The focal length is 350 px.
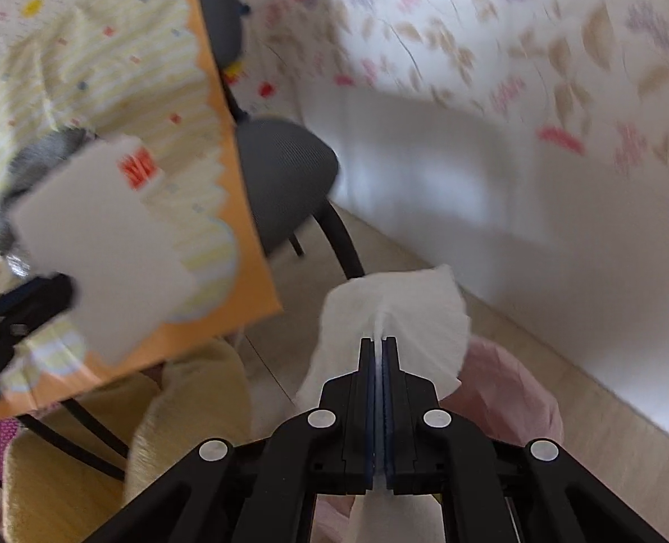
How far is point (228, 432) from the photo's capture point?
0.38m

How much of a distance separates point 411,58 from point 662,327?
0.60 m

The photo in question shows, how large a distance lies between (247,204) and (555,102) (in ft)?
1.28

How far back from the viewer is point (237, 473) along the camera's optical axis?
0.07m

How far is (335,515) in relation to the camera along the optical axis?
0.876ft

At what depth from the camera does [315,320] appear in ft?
2.60

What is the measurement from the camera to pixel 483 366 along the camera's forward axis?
1.168 feet

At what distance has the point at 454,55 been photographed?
0.43m

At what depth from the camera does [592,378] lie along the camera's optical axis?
0.52 metres

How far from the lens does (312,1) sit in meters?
0.60

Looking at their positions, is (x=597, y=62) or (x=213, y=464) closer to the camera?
(x=213, y=464)

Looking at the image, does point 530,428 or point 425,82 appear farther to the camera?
point 425,82

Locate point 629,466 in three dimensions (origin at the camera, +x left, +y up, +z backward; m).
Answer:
(-0.524, -0.369, -0.379)

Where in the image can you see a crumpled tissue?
(399, 314)

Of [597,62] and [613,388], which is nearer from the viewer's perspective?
[597,62]

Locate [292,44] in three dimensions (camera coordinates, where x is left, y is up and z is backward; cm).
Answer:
(12.5, 59.0, -76.0)

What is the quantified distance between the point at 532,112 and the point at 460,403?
1.328 ft

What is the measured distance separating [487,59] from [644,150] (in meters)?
0.25
